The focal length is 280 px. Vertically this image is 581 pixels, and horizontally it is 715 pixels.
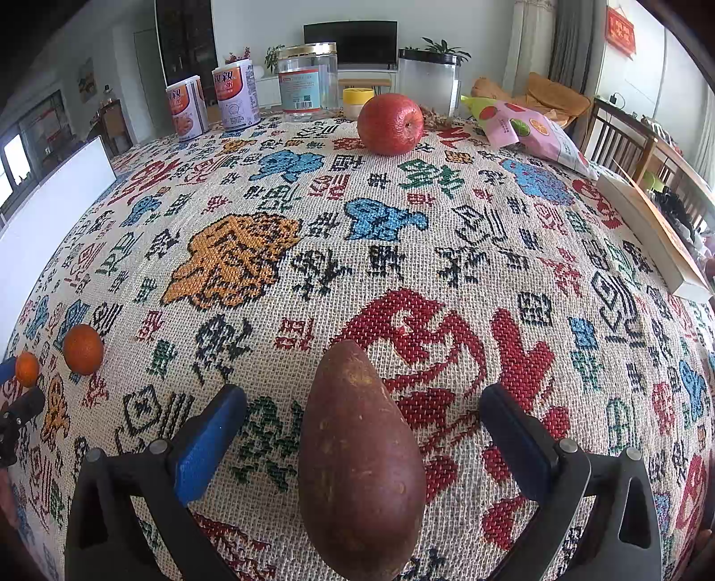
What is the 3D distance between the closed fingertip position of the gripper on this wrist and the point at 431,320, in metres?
0.05

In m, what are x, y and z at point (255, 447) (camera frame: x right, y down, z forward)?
(-0.043, 0.057, 0.097)

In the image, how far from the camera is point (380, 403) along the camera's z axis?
81 millimetres

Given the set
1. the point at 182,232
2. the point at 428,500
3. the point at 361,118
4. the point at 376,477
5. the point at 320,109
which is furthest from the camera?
the point at 320,109

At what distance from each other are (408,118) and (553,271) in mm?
185

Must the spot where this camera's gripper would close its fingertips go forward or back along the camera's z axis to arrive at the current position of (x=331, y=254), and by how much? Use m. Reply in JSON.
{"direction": "forward", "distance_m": 0.025}

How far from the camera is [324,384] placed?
8.9 centimetres

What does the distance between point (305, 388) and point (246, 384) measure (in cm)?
2.8

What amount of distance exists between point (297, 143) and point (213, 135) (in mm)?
185

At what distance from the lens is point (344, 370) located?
0.09m

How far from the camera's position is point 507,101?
131.9 cm

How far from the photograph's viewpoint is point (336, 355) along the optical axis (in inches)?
3.92

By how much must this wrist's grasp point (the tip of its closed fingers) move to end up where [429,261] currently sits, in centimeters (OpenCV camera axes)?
(3.7, -6.2, 1.9)

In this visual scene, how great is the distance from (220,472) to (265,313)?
0.08 m

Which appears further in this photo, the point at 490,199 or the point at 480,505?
the point at 490,199

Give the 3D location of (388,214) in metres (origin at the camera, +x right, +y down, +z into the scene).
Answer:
(0.019, -0.065, 0.184)

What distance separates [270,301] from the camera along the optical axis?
14.1cm

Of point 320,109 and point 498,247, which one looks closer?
point 498,247

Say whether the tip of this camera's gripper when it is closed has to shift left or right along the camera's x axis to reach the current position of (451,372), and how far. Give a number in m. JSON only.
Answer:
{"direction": "right", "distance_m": 0.039}

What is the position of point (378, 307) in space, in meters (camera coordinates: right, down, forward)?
(0.009, 0.000, 0.139)

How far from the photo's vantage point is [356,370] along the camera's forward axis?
0.09m

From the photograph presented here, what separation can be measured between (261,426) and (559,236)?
24.5 cm

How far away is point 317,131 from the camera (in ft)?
0.99

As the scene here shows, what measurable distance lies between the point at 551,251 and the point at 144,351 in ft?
0.91

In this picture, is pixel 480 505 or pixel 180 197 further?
pixel 180 197

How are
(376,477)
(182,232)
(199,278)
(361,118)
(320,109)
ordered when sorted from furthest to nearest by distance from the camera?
1. (320,109)
2. (361,118)
3. (182,232)
4. (199,278)
5. (376,477)

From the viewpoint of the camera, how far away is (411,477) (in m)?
0.07
